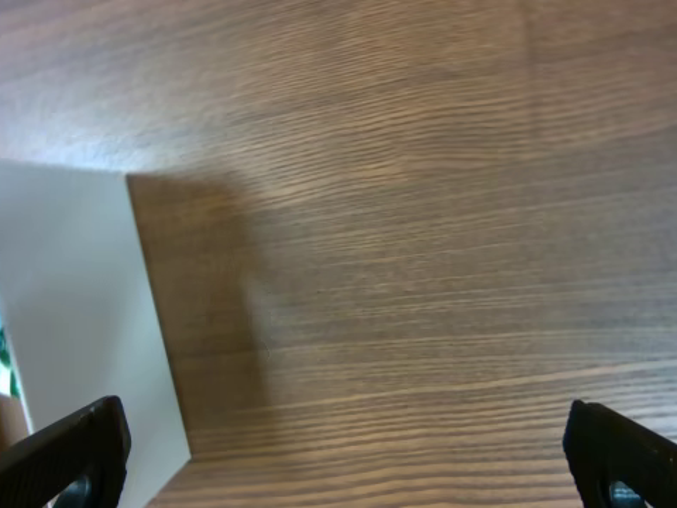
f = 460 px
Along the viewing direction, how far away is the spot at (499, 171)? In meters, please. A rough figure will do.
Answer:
Its depth is about 0.24 meters.
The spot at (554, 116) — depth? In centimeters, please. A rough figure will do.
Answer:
The depth is 23 centimeters.
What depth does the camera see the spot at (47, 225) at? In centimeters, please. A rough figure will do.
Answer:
It's about 22 centimeters away.
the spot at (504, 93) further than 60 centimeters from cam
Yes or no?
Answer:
No.
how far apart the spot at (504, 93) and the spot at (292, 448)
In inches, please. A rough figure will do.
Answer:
~9 inches
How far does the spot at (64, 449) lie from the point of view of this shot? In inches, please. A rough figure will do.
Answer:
Approximately 3 inches.
